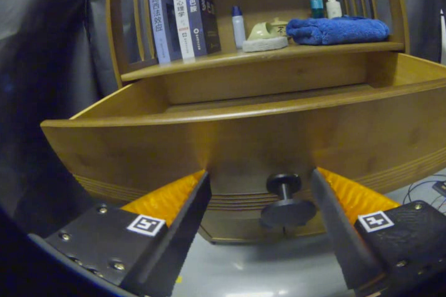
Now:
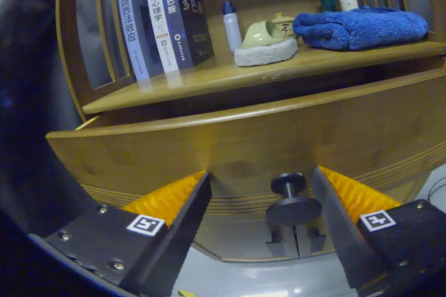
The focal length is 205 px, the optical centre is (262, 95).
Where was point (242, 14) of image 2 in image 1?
[247, 16]
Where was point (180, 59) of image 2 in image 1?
[196, 48]
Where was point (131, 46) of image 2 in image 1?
[157, 35]
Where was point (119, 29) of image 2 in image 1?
[149, 20]
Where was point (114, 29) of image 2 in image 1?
[143, 19]
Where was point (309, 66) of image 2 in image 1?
[291, 52]
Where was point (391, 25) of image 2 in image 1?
[354, 28]
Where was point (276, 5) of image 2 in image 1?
[276, 11]
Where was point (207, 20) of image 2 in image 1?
[217, 20]
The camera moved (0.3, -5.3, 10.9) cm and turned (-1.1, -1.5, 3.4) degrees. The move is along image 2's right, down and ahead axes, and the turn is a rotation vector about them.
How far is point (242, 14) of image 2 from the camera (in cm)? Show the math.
Same point in image 1: (247, 16)
Lens distortion: too large to triangulate
Depth by eye ~ 49.5 cm
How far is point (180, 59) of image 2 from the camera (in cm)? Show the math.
Same point in image 1: (196, 48)
Lens distortion: too large to triangulate
Depth by eye ~ 38.1 cm
